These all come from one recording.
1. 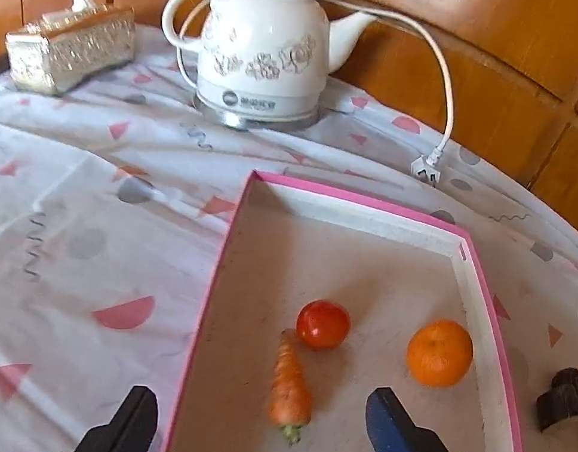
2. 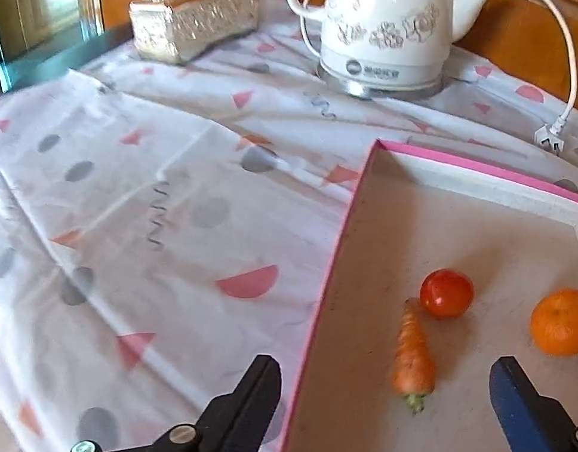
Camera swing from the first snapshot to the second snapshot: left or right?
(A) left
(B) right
A

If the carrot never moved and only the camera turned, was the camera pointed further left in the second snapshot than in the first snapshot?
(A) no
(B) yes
B

